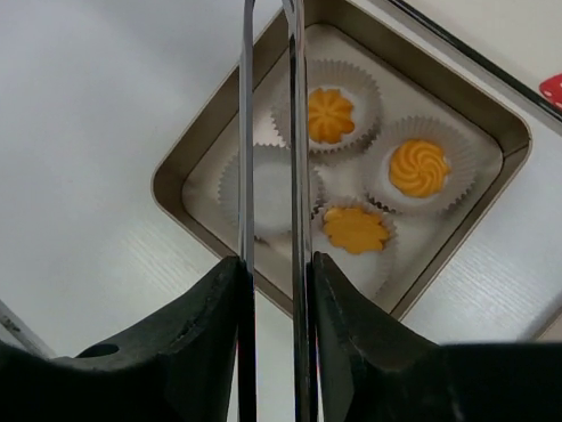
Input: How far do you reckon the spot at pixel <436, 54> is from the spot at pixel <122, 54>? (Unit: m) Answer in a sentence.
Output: A string stretched from the spot at pixel <436, 54> to the spot at pixel <122, 54> would measure 0.250 m.
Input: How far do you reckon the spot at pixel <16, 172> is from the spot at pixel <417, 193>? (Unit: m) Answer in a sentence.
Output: A string stretched from the spot at pixel <16, 172> to the spot at pixel <417, 193> would measure 0.323 m.
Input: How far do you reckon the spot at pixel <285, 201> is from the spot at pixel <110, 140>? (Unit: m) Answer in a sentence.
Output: A string stretched from the spot at pixel <285, 201> to the spot at pixel <110, 140> would measure 0.154 m.
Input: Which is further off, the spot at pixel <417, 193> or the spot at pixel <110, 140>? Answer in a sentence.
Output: Measured from the camera, the farther of the spot at pixel <417, 193> and the spot at pixel <110, 140> is the spot at pixel <110, 140>.
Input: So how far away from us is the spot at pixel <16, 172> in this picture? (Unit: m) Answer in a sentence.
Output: Along the camera's viewing axis, the spot at pixel <16, 172> is 0.376 m out.
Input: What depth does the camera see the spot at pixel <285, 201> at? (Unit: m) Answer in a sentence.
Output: Seen from the camera, the spot at pixel <285, 201> lies at a depth of 0.333 m.
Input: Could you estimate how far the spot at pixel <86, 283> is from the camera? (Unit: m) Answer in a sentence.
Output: From where the picture was taken, the spot at pixel <86, 283> is about 0.360 m away.
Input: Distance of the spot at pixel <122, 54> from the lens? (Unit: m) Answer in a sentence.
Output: The camera sees the spot at pixel <122, 54> at a depth of 0.371 m.
